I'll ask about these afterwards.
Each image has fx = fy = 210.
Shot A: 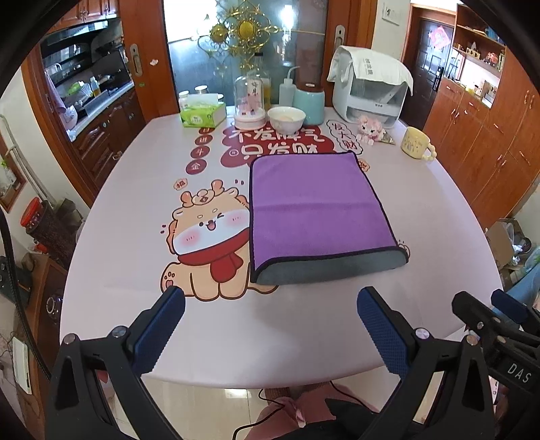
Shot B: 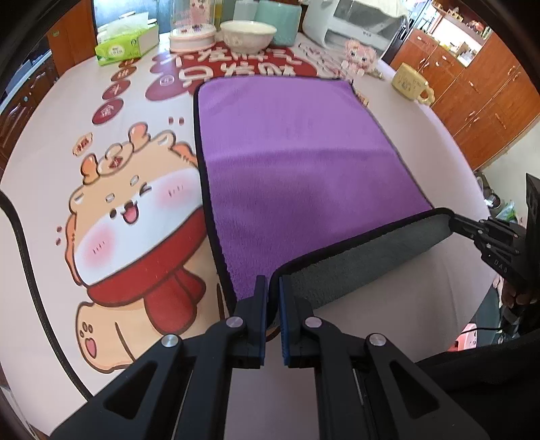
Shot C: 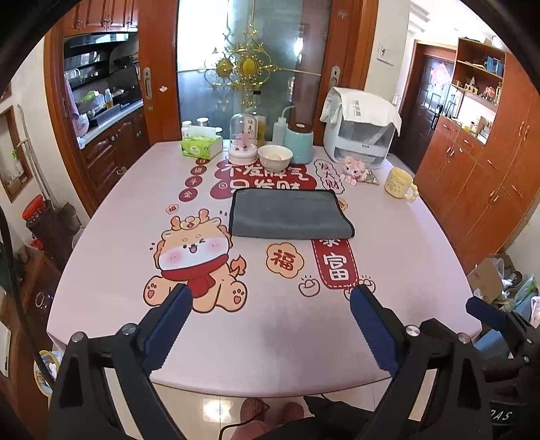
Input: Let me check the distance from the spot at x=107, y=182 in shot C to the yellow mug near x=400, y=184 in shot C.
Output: approx. 189.7 centimeters
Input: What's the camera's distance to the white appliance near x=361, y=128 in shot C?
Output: approx. 65.3 centimeters
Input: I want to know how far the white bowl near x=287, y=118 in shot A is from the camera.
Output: approx. 57.3 centimeters
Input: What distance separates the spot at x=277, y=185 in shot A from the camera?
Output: approx. 44.6 centimeters
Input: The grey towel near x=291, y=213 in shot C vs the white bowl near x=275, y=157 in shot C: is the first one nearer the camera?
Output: yep
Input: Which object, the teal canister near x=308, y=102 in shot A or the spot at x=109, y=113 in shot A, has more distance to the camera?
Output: the spot at x=109, y=113 in shot A
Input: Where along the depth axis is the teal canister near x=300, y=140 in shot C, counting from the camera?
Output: approx. 65.0 centimeters
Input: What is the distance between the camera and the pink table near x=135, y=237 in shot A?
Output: approx. 37.1 centimeters
